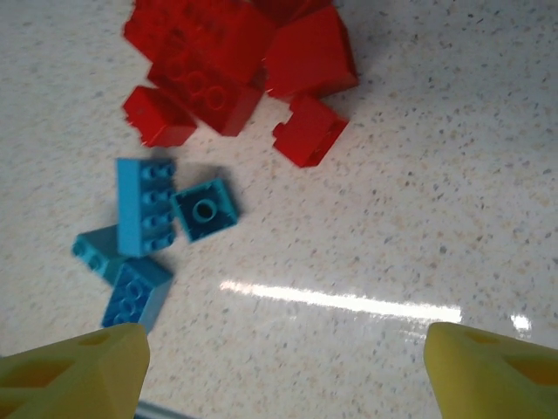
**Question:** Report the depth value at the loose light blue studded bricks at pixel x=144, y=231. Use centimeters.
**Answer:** 22.2 cm

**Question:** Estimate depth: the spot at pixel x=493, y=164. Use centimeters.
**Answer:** 16.6 cm

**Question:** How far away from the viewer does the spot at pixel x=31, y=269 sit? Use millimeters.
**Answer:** 320 mm

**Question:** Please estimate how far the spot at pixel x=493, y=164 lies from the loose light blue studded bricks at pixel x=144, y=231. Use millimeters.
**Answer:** 205 mm

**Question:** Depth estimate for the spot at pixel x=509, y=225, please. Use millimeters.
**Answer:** 168 mm

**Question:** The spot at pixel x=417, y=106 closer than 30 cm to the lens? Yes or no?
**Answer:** yes

